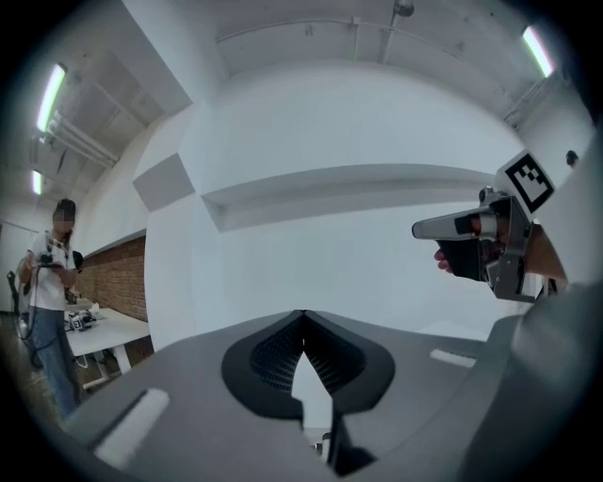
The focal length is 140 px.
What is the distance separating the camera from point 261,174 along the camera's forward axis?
0.544 meters

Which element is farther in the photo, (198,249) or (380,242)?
(380,242)

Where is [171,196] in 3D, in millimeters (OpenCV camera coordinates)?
(-614, -211, 519)

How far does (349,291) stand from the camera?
0.586m

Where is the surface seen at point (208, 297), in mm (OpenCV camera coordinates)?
(-400, 248, 525)

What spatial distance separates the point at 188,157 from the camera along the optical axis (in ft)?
1.562

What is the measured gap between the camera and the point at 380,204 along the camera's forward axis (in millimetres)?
650

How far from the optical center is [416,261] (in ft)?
1.904

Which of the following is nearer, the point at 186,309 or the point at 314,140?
the point at 186,309

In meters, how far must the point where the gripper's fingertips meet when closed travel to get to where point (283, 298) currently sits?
0.541

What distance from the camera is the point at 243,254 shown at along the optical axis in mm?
654

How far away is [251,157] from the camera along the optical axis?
1.865 ft

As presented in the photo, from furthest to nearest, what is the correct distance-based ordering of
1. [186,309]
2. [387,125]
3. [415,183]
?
[415,183] → [387,125] → [186,309]

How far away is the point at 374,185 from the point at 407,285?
522 millimetres

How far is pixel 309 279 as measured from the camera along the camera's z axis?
61.3cm

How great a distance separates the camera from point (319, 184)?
2.153 ft

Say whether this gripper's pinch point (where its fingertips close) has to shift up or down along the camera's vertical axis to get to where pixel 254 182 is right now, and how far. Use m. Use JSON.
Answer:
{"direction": "up", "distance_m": 0.299}

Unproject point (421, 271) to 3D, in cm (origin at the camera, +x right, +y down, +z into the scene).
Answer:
(58.8, 15.3, 56.8)

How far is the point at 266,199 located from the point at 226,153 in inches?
12.04

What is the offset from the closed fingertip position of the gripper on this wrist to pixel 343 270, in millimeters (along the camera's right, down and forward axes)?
(177, 80, 498)

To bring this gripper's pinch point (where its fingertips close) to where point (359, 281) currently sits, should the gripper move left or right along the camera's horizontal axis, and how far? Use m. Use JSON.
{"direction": "right", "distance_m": 0.248}

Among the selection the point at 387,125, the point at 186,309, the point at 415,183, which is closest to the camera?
the point at 186,309

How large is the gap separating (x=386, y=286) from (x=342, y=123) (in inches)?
31.75

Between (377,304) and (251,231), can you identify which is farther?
(251,231)

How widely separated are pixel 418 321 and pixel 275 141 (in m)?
1.094

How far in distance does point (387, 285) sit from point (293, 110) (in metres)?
1.009

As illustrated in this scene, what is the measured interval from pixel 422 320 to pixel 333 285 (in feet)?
1.633
